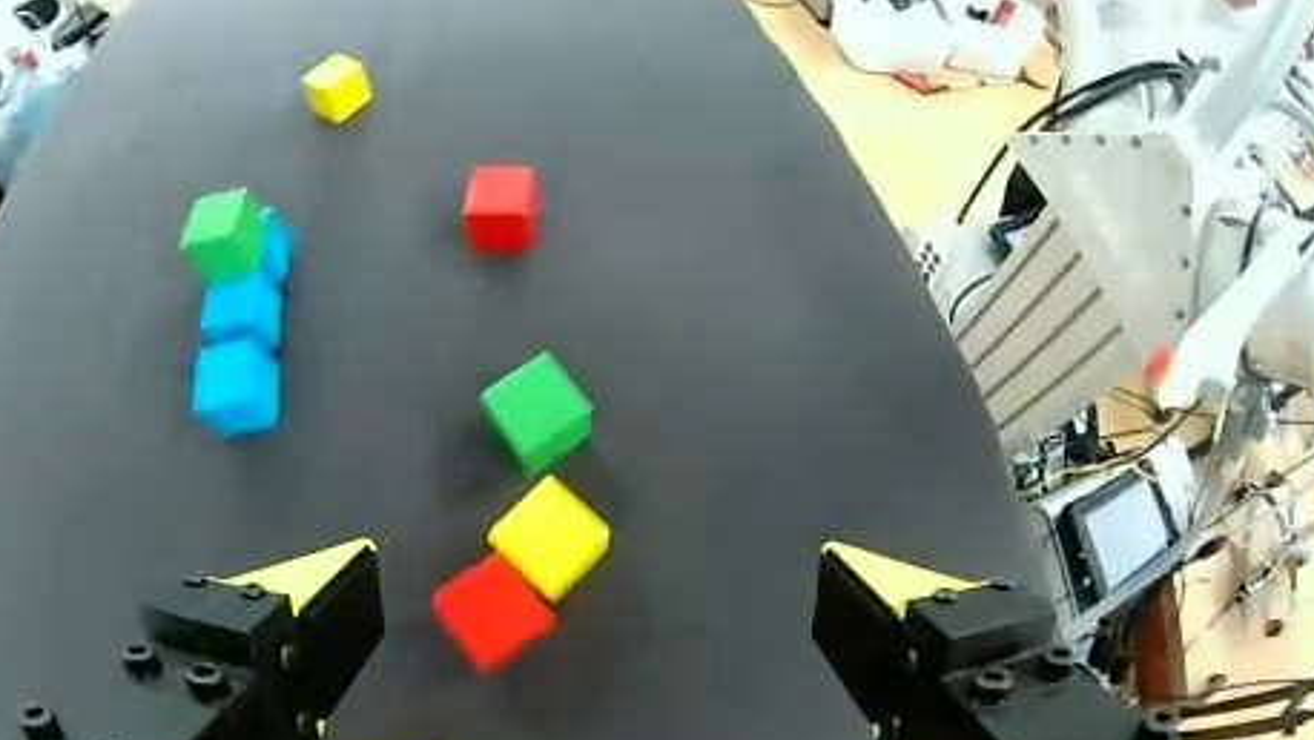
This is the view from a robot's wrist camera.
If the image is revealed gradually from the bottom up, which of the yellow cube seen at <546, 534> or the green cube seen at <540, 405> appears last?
The green cube
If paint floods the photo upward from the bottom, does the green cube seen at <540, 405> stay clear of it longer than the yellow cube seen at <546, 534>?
Yes
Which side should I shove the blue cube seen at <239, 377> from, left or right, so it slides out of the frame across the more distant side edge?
Left
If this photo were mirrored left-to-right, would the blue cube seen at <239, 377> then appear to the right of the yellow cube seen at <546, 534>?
Yes
